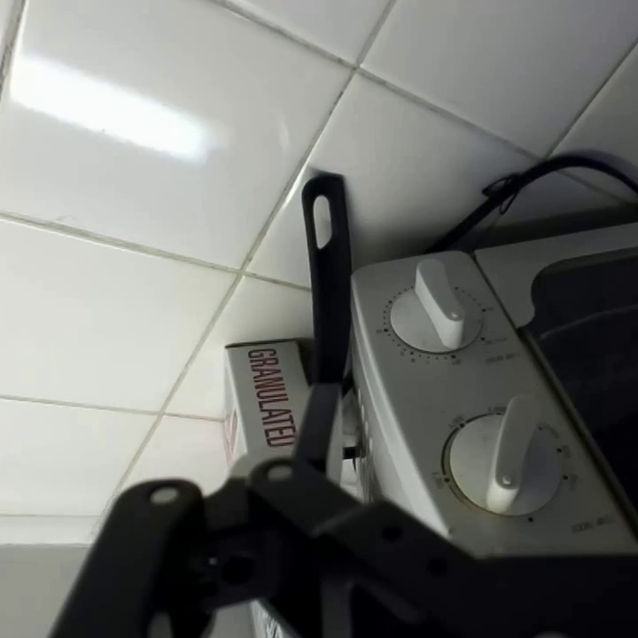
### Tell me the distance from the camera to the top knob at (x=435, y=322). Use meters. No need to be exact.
~0.28 metres

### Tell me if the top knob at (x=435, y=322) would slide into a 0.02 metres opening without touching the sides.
No

